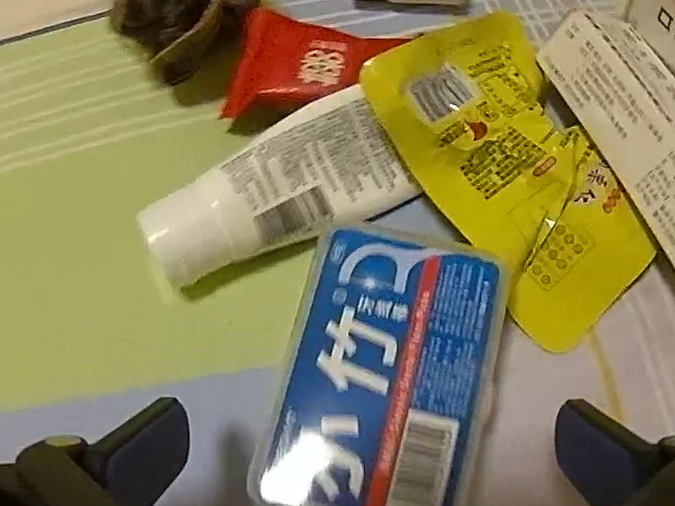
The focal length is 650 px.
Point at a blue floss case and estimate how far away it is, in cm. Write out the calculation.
Location: (390, 377)
Edge pixels: (292, 355), (485, 410)
Apparent span = √((485 − 292)² + (410 − 355)²) = 201 px
Real span ≈ 5.1 cm
Depth = focal length × real span / apparent span = 650 × 5.1 / 201 = 16.5 cm
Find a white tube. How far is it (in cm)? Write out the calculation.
Location: (277, 194)
Edge pixels: (247, 144), (293, 244)
Apparent span = √((293 − 247)² + (244 − 144)²) = 110 px
Real span ≈ 3.4 cm
Depth = focal length × real span / apparent span = 650 × 3.4 / 110 = 20.1 cm
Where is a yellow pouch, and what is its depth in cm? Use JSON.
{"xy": [502, 152], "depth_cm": 20.5}
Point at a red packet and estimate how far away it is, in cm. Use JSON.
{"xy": [302, 65], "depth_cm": 22.1}
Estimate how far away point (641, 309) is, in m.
0.208
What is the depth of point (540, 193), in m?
0.204
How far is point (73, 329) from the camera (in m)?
0.204
